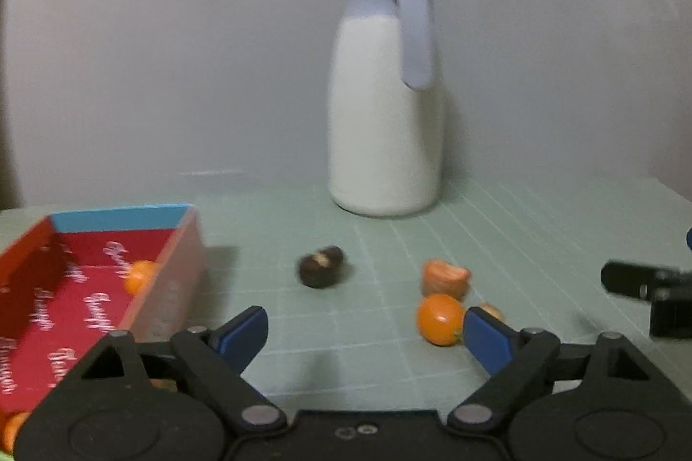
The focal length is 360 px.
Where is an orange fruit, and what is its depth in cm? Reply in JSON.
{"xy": [440, 313], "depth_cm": 20.8}
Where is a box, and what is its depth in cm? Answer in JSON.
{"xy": [85, 270], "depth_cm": 25.8}
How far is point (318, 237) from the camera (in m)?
0.35
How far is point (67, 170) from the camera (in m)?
0.44
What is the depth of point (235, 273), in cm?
28.6
